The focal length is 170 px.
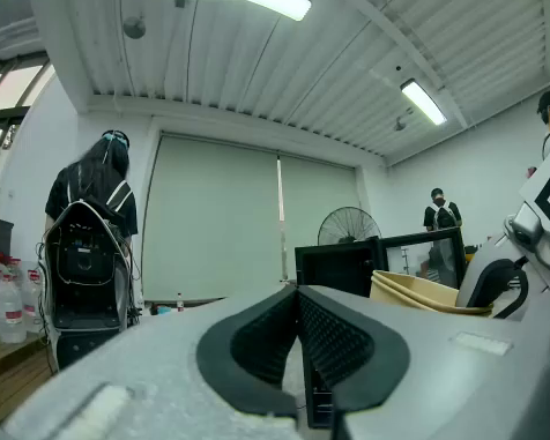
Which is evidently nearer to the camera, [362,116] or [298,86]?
[298,86]

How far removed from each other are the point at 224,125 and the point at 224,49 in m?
0.940

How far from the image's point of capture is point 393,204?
3.240 meters

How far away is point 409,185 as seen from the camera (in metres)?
2.915

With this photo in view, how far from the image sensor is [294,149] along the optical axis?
259.9 cm

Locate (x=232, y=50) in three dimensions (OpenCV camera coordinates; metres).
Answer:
(-0.452, -1.626, 1.234)

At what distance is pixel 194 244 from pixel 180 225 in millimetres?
267

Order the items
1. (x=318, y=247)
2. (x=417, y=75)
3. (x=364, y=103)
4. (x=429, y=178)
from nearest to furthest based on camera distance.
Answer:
1. (x=318, y=247)
2. (x=417, y=75)
3. (x=364, y=103)
4. (x=429, y=178)

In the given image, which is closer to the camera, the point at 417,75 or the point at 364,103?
the point at 417,75

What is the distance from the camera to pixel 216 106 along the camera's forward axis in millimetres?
2002

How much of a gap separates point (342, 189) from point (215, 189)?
215.3cm

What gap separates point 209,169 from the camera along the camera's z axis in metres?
2.149

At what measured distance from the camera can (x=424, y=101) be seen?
4.168 ft

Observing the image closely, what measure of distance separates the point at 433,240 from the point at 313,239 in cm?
204.1

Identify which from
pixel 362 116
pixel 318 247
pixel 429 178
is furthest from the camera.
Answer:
pixel 429 178

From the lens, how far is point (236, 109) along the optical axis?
2055 mm

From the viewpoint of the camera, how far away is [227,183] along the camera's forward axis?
7.267 feet

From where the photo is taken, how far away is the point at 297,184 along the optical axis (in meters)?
2.629

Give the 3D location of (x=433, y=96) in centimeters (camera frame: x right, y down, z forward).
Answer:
(195.6, -150.6, 133.4)

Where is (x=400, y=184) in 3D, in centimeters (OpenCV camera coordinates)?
(264.4, -72.0, 310.2)

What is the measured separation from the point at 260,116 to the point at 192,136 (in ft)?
3.230

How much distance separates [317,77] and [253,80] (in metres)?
0.725

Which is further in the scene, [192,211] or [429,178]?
[429,178]
